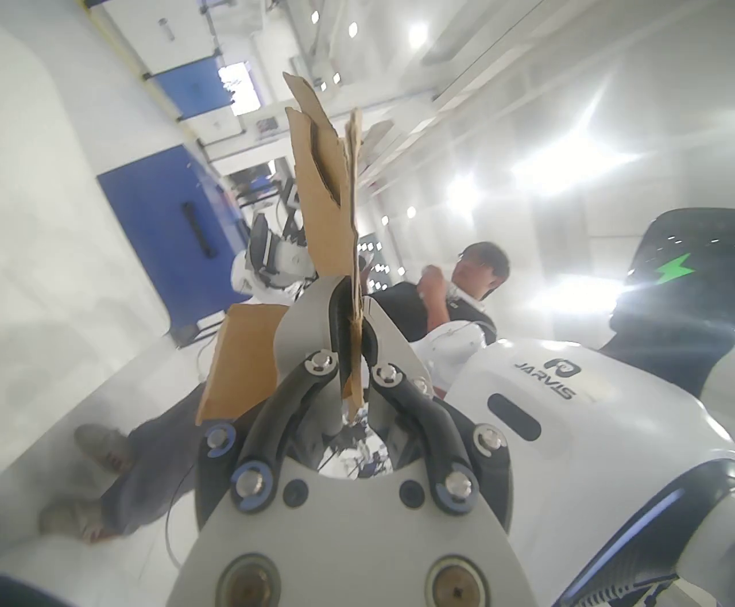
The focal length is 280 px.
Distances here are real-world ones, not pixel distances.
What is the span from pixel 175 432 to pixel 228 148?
628.7 cm

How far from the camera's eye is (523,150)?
4.405 meters

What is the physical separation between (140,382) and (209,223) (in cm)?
109.6

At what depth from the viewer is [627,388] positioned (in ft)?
0.842

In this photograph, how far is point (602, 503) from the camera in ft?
0.696

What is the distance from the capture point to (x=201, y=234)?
661 mm

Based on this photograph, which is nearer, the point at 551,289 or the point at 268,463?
the point at 268,463

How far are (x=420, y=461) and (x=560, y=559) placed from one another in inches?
11.16

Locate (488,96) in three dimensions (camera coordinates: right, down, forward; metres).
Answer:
(2.296, -3.621, 4.620)

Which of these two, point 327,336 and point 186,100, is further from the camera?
point 186,100

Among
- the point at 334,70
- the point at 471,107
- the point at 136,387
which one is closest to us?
the point at 136,387

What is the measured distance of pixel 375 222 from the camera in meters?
7.709

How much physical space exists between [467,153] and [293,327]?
20.524 feet

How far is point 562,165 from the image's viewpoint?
401.9 centimetres

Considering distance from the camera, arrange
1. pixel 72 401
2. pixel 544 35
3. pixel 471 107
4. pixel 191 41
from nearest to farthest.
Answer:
1. pixel 72 401
2. pixel 191 41
3. pixel 544 35
4. pixel 471 107

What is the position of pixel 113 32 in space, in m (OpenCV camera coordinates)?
(-2.716, -3.016, 2.656)

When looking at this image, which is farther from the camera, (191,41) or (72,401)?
(191,41)

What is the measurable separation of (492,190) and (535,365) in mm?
5682

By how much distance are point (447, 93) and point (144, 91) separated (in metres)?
4.934

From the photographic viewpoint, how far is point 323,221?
139 mm

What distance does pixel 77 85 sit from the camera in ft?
6.057

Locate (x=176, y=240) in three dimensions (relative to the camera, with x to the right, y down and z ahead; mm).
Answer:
(-437, -152, 652)

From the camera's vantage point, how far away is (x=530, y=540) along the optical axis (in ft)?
0.746
